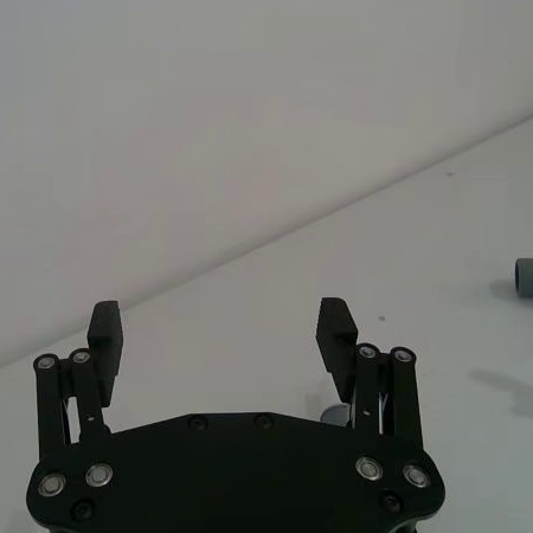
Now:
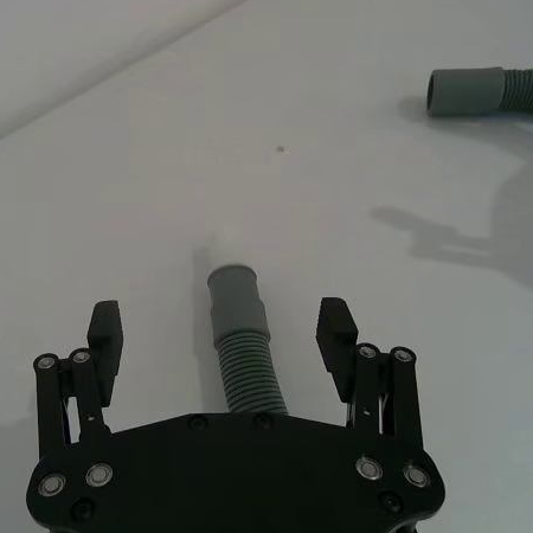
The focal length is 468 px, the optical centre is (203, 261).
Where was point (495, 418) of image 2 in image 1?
out of view
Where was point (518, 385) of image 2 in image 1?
out of view
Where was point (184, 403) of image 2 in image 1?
hidden
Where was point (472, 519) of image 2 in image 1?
out of view
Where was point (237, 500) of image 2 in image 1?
on the gripper
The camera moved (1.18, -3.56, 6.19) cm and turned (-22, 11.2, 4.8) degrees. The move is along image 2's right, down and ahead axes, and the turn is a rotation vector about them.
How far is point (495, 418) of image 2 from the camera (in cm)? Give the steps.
Match in image 1: out of view, so can't triangulate
Depth by eye ≈ 21.1 cm
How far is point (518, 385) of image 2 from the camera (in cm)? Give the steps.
Match in image 1: out of view, so can't triangulate
Depth by eye ≈ 22.0 cm
